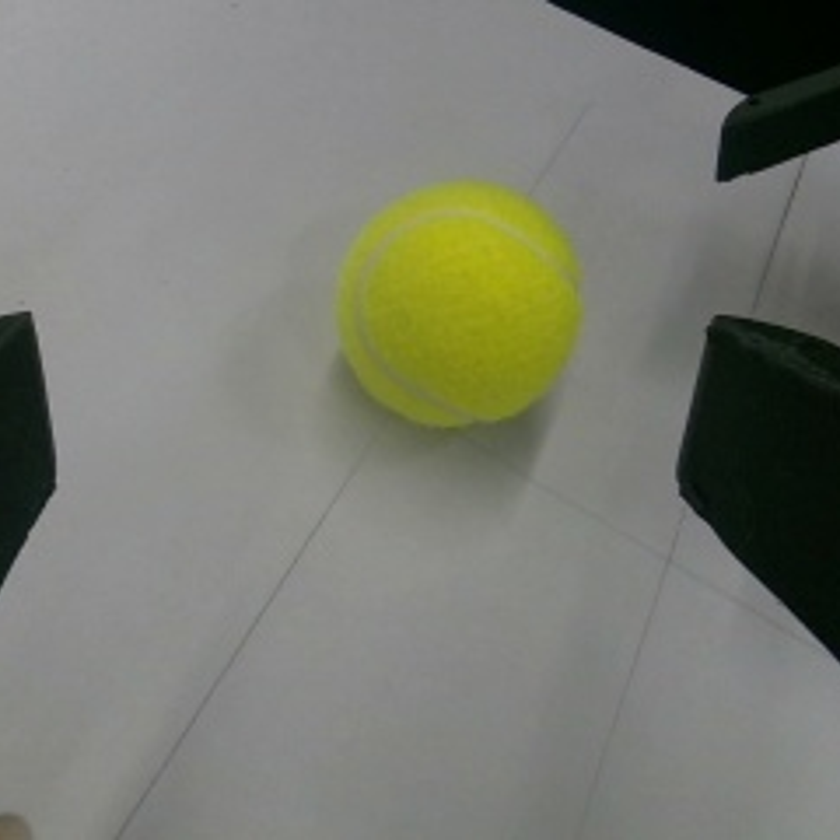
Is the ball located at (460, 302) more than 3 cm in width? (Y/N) Y.
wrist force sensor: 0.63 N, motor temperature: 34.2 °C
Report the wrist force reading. 0.63 N
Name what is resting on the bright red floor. The floor is light grey, not red, and a yellow tennis ball is resting on it.
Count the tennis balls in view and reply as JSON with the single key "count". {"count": 1}
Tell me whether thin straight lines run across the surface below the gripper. Yes, thin dark lines.
